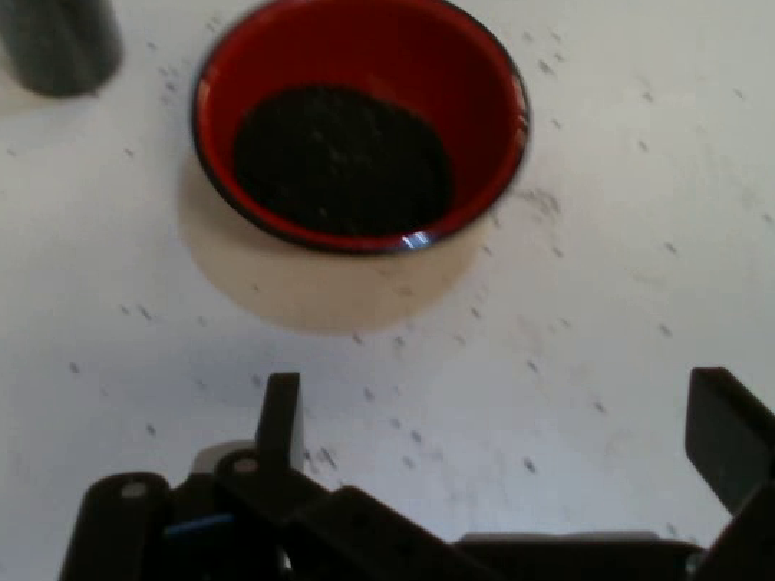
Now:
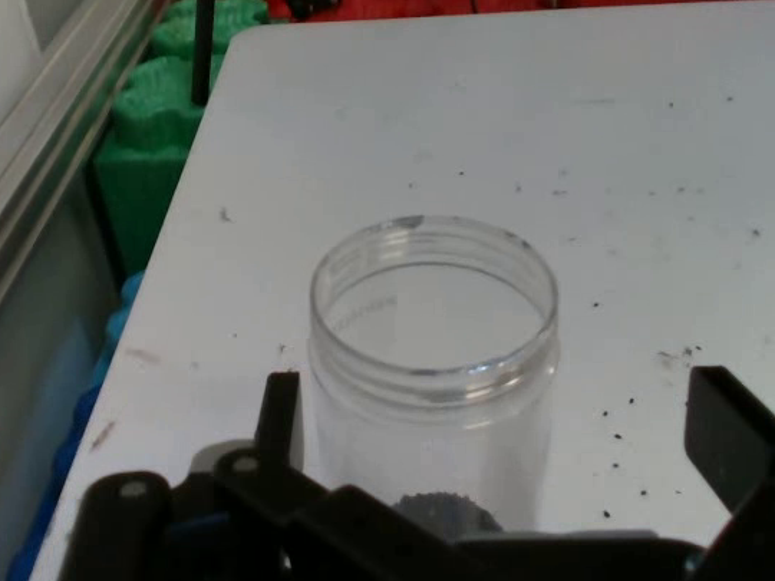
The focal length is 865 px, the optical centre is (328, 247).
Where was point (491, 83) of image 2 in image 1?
out of view
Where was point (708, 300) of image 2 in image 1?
out of view
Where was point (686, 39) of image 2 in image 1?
out of view
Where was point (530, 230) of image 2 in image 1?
out of view
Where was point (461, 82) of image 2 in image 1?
out of view
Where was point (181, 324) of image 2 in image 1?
out of view
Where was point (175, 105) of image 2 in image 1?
out of view
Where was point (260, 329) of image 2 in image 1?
out of view
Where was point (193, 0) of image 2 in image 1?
out of view
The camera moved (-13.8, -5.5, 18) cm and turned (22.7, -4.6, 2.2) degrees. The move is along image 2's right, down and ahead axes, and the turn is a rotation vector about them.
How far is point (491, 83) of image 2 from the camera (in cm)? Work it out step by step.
Match in image 1: out of view, so can't triangulate
Depth ≈ 67.1 cm
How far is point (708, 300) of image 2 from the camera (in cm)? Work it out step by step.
Match in image 1: out of view, so can't triangulate
Depth ≈ 46.2 cm
